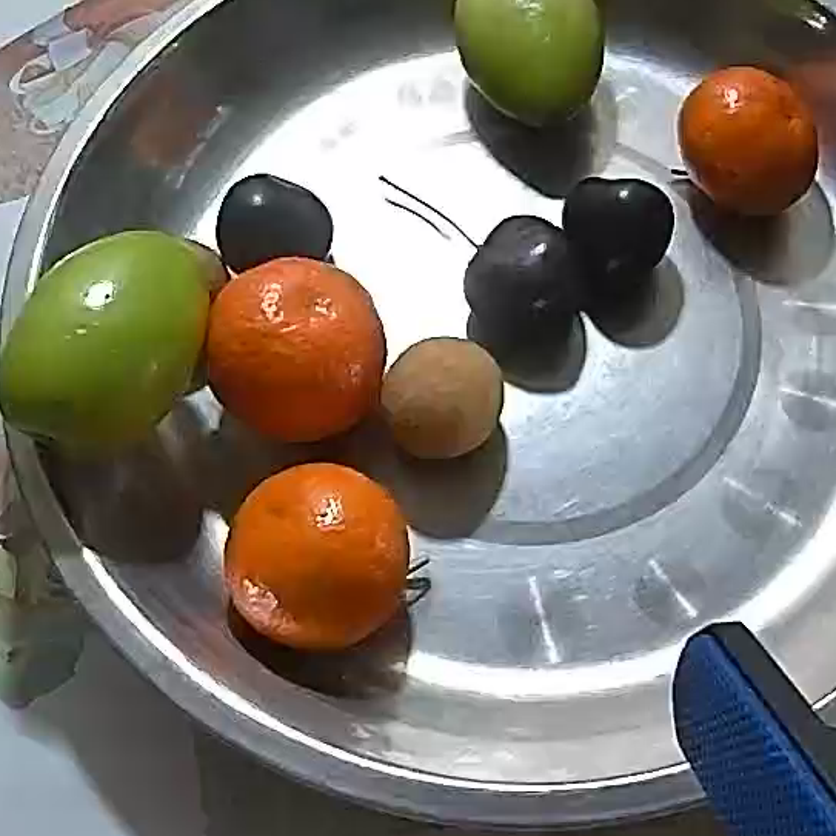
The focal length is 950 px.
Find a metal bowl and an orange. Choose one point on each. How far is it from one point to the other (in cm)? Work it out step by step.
Metal bowl: at (796, 444), depth ~ 19.2 cm
Orange: at (316, 541), depth ~ 17.4 cm
Difference across the image ~ 11.1 cm
Depth difference = 19.2 - 17.4 = 1.8 cm
Total distance = sqrt(difference across the image**2 + depth difference**2) = sqrt(11.1**2 + 1.8**2) = 11.2 cm
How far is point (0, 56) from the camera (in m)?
0.303
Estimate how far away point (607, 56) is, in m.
0.249
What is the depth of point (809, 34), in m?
0.213
